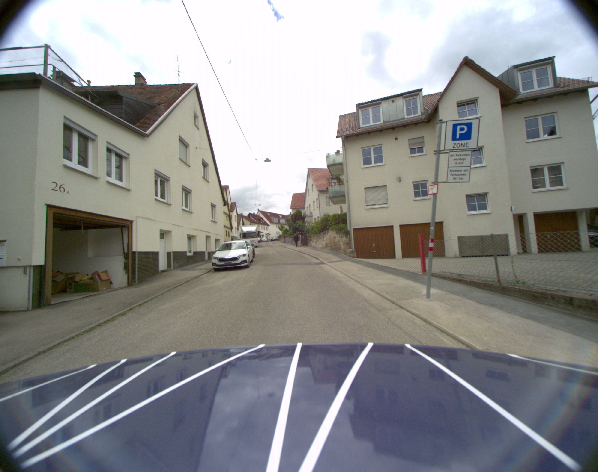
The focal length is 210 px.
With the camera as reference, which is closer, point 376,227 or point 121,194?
point 121,194

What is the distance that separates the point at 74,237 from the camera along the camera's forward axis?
8160mm

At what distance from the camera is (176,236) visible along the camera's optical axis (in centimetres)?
1149

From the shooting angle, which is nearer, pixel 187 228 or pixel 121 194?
pixel 121 194

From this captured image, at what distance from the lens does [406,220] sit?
1302 centimetres

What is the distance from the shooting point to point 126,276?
794 cm

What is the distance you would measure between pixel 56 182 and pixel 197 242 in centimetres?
819

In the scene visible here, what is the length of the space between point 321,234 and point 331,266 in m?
10.4

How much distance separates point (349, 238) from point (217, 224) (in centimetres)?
1079

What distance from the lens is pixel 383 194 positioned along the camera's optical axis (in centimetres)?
1353

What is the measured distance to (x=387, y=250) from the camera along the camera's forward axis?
13.4 meters

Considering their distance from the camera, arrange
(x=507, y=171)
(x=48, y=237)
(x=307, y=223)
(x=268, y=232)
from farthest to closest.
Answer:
(x=268, y=232) > (x=307, y=223) > (x=507, y=171) > (x=48, y=237)

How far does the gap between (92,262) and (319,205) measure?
25.5 meters

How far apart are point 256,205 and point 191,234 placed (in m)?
23.0

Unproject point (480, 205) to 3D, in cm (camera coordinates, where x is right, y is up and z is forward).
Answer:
(1120, 206, 1306)

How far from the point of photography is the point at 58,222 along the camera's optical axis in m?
6.17

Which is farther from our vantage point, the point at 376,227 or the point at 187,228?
the point at 376,227

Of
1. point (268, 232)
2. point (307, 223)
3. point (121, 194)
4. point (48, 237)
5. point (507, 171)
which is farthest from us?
point (268, 232)

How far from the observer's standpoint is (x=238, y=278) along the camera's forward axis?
28.6 feet

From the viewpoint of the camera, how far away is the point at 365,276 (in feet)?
25.1

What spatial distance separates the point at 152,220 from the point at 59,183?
3.76 metres

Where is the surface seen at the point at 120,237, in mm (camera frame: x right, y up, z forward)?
(-7170, 24, 8357)

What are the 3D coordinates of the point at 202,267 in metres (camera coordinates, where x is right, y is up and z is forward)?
(-5.85, -1.72, 12.53)
